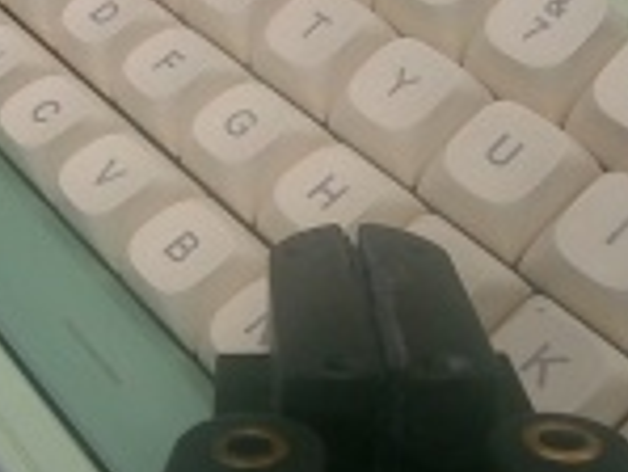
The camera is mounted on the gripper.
[INFO] the long green space bar at [6, 254] camera distance: 13.4 cm
[INFO] more distant: the surface at [394, 2] or the surface at [124, 356]: the surface at [394, 2]
[INFO] camera depth of the keyboard at [575, 82]: 12.4 cm
[INFO] nearest pick (the surface at [469, 330], the surface at [208, 217]): the surface at [469, 330]
[INFO] lens-to-surface at [575, 444] distance: 7.4 cm
[INFO] camera depth of the surface at [65, 145]: 14.0 cm
[INFO] the surface at [82, 398] distance to camera: 11.9 cm
